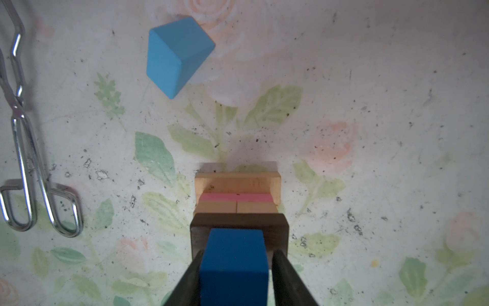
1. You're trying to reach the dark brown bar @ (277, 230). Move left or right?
Right.
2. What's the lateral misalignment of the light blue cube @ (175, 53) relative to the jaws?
Left by 42 millimetres.
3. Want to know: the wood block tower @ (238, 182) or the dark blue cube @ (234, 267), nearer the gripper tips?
The dark blue cube.
